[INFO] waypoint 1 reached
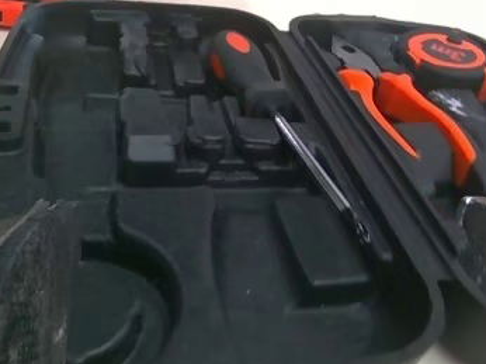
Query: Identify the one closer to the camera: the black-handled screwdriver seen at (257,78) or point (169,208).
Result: point (169,208)
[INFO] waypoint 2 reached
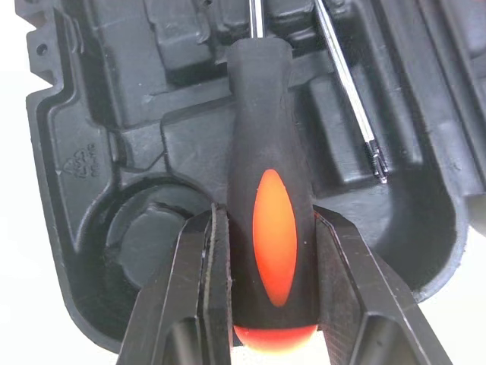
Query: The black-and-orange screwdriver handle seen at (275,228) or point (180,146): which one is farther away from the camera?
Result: point (180,146)
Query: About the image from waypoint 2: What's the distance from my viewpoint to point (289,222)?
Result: about 0.079 metres
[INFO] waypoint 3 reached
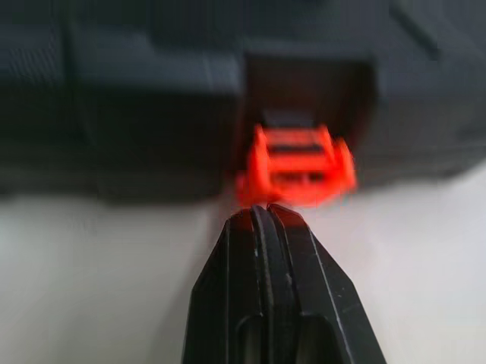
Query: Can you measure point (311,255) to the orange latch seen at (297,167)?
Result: about 0.025 metres
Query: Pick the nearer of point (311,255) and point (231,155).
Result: point (311,255)
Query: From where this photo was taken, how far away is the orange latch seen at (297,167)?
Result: about 0.081 metres
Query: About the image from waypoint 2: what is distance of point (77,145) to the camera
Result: about 0.123 metres
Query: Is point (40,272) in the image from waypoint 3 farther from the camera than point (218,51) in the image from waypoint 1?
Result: nope
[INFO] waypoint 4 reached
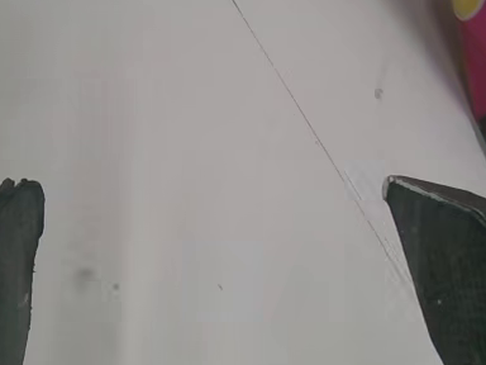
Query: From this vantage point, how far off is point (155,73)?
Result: about 0.227 metres
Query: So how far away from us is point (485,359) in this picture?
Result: about 0.076 metres
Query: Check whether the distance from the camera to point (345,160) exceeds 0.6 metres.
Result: nope
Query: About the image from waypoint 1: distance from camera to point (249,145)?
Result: about 0.228 metres
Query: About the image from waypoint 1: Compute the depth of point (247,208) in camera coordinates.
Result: about 0.209 metres
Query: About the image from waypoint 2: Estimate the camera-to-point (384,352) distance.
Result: about 0.056 metres
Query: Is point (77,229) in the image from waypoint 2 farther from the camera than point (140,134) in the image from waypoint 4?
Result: nope
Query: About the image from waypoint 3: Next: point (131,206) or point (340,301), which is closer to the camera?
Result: point (340,301)
